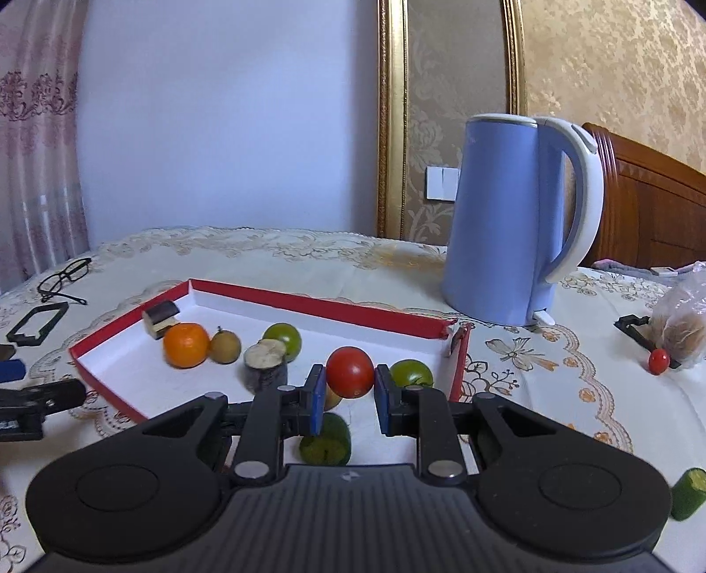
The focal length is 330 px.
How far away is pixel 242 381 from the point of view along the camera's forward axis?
25.6 centimetres

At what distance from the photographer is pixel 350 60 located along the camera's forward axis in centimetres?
78.7

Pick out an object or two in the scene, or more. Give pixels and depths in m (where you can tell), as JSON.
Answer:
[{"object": "plastic bag", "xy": [680, 318]}, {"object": "red tray", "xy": [309, 304], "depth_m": 0.325}, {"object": "small red tomato", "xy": [659, 362]}]

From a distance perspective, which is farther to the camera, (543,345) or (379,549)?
(543,345)

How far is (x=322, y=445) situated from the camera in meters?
0.17

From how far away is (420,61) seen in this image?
0.70 metres

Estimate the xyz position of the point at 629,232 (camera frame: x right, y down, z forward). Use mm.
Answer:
(861, -191, 726)

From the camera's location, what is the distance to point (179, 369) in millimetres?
266

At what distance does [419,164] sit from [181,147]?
77.2 centimetres

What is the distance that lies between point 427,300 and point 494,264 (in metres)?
0.10

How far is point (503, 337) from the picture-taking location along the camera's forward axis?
0.32m

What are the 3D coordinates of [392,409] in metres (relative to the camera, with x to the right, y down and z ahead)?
(0.013, 0.035, 0.095)

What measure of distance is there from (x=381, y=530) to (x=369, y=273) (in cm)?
44.8

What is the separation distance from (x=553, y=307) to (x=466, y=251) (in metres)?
0.16

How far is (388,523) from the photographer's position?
4.3cm

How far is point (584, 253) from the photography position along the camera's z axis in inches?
10.20

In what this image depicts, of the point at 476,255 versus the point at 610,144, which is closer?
the point at 476,255

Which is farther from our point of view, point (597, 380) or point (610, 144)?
point (610, 144)
